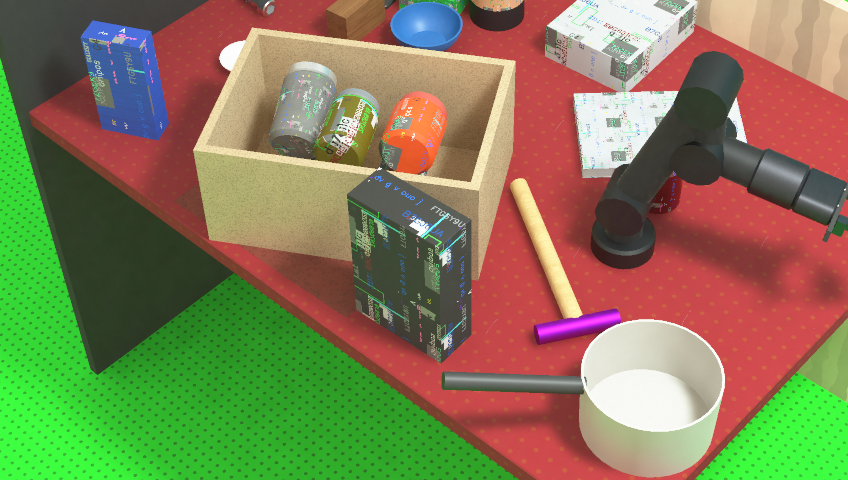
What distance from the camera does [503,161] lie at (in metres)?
2.109

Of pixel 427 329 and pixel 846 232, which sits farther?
pixel 846 232

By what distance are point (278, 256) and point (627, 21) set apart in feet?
2.193

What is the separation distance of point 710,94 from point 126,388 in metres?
1.357

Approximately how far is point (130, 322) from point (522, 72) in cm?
89.5

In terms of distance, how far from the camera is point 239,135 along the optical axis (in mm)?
2114

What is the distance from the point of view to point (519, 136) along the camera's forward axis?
2.223 meters

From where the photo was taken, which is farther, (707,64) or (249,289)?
(249,289)

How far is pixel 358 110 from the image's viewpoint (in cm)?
202.5

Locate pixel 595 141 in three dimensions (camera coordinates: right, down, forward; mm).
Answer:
(249, -143, 2185)

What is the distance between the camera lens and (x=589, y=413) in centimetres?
178.8

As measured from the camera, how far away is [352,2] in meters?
2.352

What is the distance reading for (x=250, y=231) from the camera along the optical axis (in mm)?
2059

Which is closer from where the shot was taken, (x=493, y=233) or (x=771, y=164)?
(x=771, y=164)

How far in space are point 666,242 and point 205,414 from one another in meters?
0.985

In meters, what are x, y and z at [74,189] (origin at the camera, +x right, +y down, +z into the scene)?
(-0.567, -0.082, 2.445)

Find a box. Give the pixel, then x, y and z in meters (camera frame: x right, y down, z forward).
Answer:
[618,37], at (0.294, -0.307, 2.281)

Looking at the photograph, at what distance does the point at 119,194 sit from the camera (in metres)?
2.535
